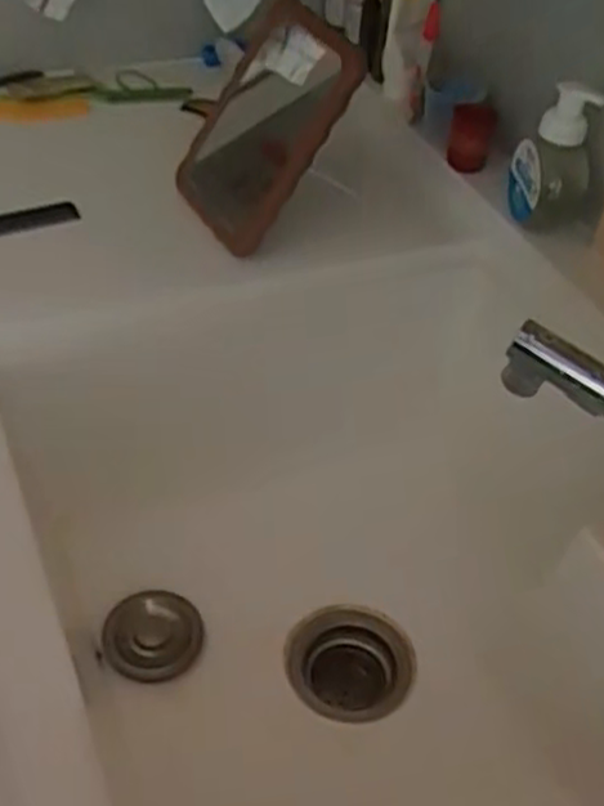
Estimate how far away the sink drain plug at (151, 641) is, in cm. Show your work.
Edges: (100, 636), (205, 636)
True span ~ 9.0 cm
Span in pixels = 205 - 100 = 105 px
Focal length ~ 900 px
Distance from the camera = focal length * true span / span in pixels = 900 * 9.0 / 105 = 77.1 cm
